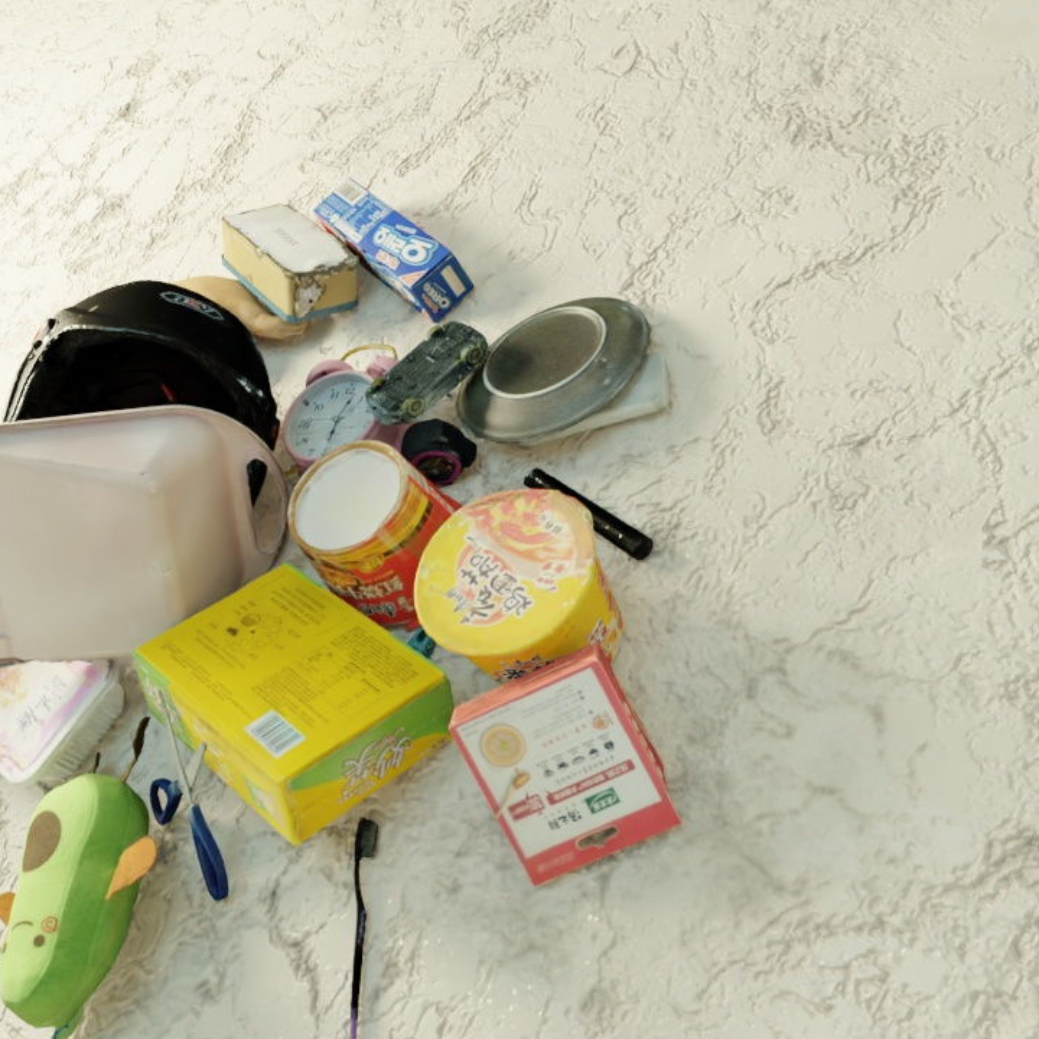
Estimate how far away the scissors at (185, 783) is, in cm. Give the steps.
Edge pixels: (162, 692), (224, 899)
Real size across the line of sight ≈ 16.6 cm
Size in pixels = √((224 − 162)² + (899 − 692)²) = 216 px
Focal length ≈ 1320 px
Distance from the camera = focal length × real size / size in pixels = 1320 × 16.6 / 216 = 101.4 cm
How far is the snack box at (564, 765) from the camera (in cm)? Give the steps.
Edge pixels: (518, 678), (607, 856)
Real size across the line of sight ≈ 13.5 cm
Size in pixels = √((607 − 518)² + (856 − 678)²) = 199 px
Distance from the camera = focal length × real size / size in pixels = 1320 × 13.5 / 199 = 89.5 cm
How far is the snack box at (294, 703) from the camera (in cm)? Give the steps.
Edge pixels: (210, 770), (400, 640)
Real size across the line of sight ≈ 17.7 cm
Size in pixels = √((400 − 210)² + (770 − 640)²) = 230 px
Distance from the camera = focal length × real size / size in pixels = 1320 × 17.7 / 230 = 101.6 cm
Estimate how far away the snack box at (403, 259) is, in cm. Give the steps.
Edge pixels: (328, 194), (460, 302)
Real size across the line of sight ≈ 16.9 cm
Size in pixels = √((460 − 328)² + (302 − 194)²) = 171 px
Distance from the camera = focal length × real size / size in pixels = 1320 × 16.9 / 171 = 130.5 cm
